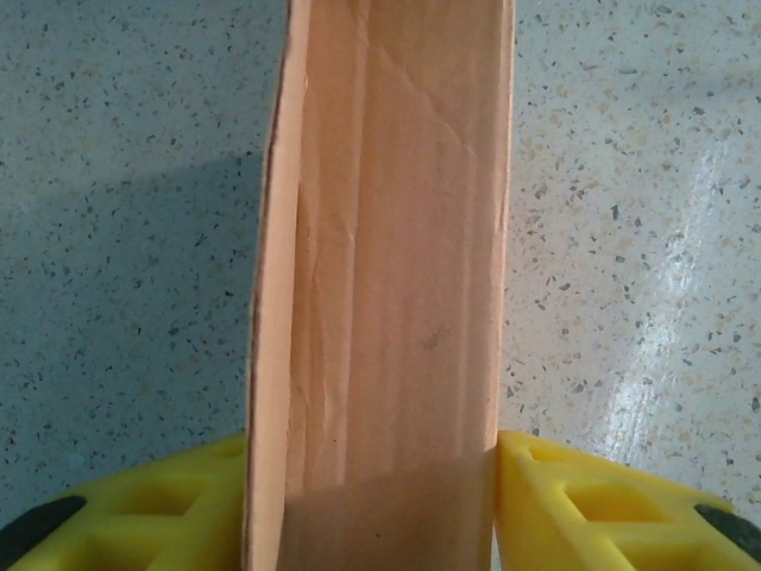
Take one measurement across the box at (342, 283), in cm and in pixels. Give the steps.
Real span ≈ 4.1 cm
Edges: (256, 279), (502, 291)
Span in the image = √((502 − 256)² + (291 − 279)²) = 246 px
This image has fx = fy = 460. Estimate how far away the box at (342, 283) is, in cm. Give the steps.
Distance from the camera = focal length × real span ÷ span in the image = 460 × 4.1 ÷ 246 = 7.7 cm
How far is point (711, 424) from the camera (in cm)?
16.8
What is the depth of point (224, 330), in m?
0.194
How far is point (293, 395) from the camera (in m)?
0.079
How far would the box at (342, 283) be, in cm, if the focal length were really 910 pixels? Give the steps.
Distance from the camera = focal length × real span ÷ span in the image = 910 × 4.1 ÷ 246 = 15.2 cm
